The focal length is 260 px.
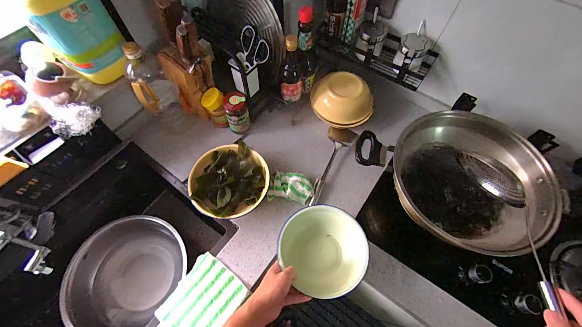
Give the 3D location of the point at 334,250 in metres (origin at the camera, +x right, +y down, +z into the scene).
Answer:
(0.104, 0.206, 0.614)

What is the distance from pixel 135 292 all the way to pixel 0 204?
405 mm

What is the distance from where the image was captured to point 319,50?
32.85 inches

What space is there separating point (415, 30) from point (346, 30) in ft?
0.618

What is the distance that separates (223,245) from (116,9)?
619 mm

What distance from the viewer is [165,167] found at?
0.762 meters

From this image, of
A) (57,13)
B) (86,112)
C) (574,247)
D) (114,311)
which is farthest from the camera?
(114,311)

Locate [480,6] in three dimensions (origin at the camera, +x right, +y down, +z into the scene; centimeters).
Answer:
(45.8, -38.0, 62.7)

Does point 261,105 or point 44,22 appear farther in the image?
point 261,105

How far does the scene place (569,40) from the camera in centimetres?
60.8

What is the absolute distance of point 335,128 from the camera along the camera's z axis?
0.808m

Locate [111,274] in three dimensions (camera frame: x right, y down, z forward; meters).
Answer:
(-0.552, 0.342, 0.796)

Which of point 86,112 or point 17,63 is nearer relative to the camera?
point 86,112

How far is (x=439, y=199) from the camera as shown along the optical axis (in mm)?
631

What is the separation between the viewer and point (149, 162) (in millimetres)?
847

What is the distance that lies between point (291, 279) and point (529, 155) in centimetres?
59.2

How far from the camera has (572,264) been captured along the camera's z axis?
0.620 m

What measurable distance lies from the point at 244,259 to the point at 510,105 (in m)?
0.852

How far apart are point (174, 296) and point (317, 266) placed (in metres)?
0.345

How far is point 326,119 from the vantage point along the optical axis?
0.797 m

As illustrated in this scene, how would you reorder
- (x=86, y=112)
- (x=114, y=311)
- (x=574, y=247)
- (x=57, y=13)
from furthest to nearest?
1. (x=114, y=311)
2. (x=574, y=247)
3. (x=86, y=112)
4. (x=57, y=13)

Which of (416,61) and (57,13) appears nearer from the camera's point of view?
(57,13)

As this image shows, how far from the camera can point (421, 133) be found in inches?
25.36
